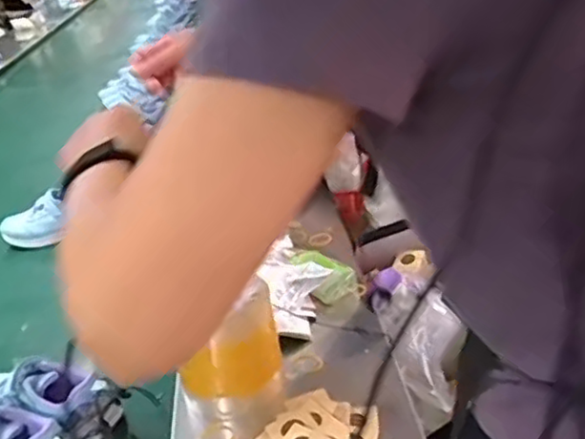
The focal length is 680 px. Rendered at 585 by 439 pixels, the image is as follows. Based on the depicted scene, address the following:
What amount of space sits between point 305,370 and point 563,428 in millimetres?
367

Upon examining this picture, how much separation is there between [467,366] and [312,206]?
64.6 cm

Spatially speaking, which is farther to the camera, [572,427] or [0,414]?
[0,414]

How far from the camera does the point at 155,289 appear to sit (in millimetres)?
330

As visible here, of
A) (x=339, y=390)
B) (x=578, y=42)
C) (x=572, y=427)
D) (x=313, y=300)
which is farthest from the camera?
(x=313, y=300)

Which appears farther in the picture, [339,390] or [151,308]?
[339,390]

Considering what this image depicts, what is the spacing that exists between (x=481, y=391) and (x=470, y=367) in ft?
0.09

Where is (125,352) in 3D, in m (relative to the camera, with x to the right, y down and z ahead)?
(-0.081, 0.065, 0.333)

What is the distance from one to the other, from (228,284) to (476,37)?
0.552 ft

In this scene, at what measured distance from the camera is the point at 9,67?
8.321 ft

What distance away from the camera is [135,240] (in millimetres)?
327

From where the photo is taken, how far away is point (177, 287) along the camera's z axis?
33.0 cm

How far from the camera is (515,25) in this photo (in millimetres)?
313

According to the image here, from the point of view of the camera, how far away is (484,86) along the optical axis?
0.33 metres

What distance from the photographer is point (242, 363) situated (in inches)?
26.59

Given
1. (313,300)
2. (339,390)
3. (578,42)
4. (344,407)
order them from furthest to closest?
(313,300) > (339,390) > (344,407) > (578,42)

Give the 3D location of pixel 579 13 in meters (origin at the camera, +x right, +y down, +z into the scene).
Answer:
(0.135, -0.097, 0.312)

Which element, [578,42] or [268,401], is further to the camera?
[268,401]

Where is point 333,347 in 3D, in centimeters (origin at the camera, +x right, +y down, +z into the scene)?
(4.6, 14.2, 74.6)

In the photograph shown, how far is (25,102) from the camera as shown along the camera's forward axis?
2.31m

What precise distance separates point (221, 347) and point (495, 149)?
1.288 ft

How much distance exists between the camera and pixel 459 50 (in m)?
0.32

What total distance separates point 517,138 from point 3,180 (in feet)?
4.51
